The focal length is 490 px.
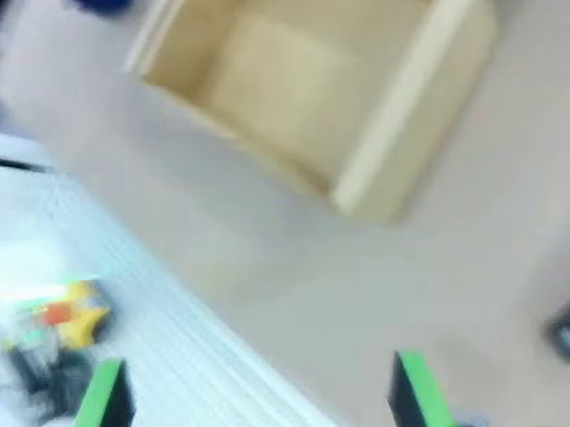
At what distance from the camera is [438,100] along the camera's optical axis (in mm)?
323

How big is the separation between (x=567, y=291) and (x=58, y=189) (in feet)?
2.62

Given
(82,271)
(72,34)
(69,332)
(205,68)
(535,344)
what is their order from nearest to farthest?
(535,344)
(205,68)
(72,34)
(69,332)
(82,271)

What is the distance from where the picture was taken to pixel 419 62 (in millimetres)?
283

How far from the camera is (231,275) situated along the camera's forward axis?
45.1cm

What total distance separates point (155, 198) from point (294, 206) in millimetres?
167

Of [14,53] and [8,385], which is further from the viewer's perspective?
[8,385]

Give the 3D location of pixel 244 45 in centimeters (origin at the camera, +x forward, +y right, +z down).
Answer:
(45.7, -3.8, -16.5)

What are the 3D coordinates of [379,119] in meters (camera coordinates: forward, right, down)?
(0.294, 0.058, -0.058)

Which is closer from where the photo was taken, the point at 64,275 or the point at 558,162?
the point at 558,162

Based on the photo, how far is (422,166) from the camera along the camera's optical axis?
1.201 ft

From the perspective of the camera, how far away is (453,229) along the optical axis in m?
0.35

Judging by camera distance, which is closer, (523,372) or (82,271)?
(523,372)

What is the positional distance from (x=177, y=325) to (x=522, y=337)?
0.47m

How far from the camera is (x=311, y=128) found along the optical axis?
16.36 inches

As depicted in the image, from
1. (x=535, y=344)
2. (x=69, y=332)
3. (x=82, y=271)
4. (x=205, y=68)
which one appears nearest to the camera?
(x=535, y=344)

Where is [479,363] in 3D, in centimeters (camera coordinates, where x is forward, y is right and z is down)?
(33.5, 14.6, 11.0)

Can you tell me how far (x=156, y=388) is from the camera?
2.191ft

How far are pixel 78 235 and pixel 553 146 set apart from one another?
2.340 ft

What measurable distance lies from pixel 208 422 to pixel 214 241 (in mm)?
303

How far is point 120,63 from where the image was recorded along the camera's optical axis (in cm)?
54.5

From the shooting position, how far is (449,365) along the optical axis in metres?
0.35

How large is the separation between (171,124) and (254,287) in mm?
194
